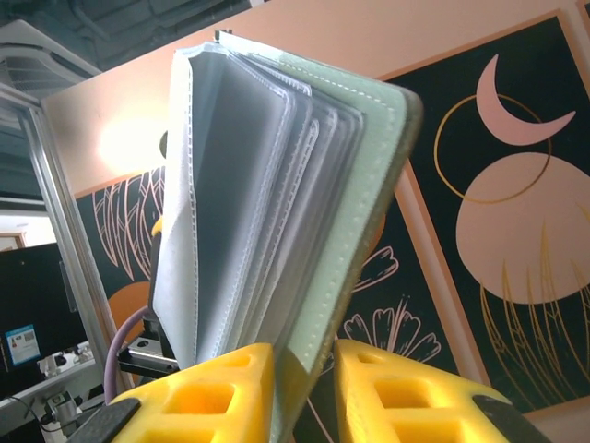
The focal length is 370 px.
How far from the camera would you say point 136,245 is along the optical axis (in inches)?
26.46

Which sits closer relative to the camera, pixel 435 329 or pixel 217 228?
pixel 217 228

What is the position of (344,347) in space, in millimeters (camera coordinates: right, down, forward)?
(11, 28, 83)

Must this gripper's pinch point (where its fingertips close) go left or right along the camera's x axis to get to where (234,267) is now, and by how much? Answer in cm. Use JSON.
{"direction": "left", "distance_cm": 2.0}

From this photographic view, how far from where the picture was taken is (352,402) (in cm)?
6.6

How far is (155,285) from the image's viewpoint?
16.6cm

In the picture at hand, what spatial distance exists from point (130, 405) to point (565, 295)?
28.46 inches

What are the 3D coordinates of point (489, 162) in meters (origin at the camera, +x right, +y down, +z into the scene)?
(0.330, -0.106, 0.614)

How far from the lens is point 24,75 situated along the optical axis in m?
2.156

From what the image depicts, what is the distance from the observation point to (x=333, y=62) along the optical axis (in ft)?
2.092

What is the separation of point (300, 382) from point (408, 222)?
56.5 cm

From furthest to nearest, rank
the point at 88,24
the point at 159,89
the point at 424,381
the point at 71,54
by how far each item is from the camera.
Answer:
the point at 88,24 > the point at 71,54 > the point at 159,89 > the point at 424,381

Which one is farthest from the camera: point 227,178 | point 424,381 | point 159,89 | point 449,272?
point 159,89

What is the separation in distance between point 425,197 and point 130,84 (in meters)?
0.573

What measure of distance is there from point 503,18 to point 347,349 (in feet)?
2.417

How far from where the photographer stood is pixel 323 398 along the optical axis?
62.8 cm

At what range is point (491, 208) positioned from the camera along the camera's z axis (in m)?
0.612

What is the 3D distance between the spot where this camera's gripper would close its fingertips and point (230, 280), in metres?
0.034

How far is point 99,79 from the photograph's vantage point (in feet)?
2.224

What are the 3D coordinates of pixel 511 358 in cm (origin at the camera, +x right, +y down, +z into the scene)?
(36.3, 22.3, 60.4)

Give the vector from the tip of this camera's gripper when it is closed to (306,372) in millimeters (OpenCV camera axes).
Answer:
(1, 4, 2)

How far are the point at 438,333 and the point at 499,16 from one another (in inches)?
21.63

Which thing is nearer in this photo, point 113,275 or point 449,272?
point 449,272

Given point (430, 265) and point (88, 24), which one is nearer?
point (430, 265)

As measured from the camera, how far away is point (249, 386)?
0.068m

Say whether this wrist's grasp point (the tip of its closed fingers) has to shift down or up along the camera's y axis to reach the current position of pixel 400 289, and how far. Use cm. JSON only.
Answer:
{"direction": "down", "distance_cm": 7.5}

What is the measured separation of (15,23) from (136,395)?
2618mm
